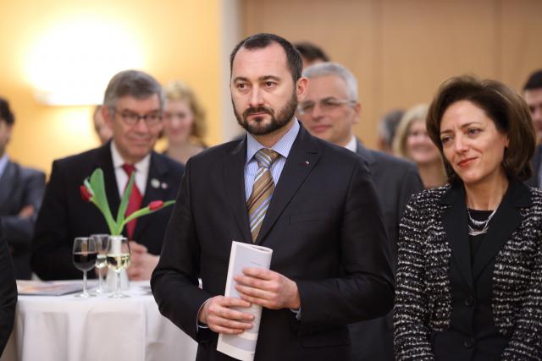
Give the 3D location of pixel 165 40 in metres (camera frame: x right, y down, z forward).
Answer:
(-0.92, -1.23, 11.17)

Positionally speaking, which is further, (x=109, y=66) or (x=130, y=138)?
(x=109, y=66)

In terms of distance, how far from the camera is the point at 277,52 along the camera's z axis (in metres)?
4.03

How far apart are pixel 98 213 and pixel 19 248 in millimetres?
1472

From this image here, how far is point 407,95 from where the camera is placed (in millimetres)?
12383

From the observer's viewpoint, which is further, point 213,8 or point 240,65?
point 213,8

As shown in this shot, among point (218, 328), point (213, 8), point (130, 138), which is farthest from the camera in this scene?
point (213, 8)

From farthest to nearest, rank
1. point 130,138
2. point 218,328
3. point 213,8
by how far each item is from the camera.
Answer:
point 213,8 > point 130,138 > point 218,328

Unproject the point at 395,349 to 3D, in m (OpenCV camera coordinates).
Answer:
(0.40, 0.55, 4.12)

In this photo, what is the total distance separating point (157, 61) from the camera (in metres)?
11.2

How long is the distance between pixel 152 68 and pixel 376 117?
239cm

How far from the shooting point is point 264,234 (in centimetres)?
386

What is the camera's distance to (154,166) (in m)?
6.50

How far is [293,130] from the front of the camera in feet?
13.6

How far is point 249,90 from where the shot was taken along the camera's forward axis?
399cm

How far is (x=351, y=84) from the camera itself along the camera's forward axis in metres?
6.56

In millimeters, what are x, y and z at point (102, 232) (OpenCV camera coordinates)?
(-813, 250, 6176)

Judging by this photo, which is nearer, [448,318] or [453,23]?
[448,318]

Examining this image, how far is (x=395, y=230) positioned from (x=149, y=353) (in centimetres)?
134

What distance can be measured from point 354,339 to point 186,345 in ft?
2.38

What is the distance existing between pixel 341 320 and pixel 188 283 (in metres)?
0.53

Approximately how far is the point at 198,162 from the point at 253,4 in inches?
331

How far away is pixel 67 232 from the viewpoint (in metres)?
6.23
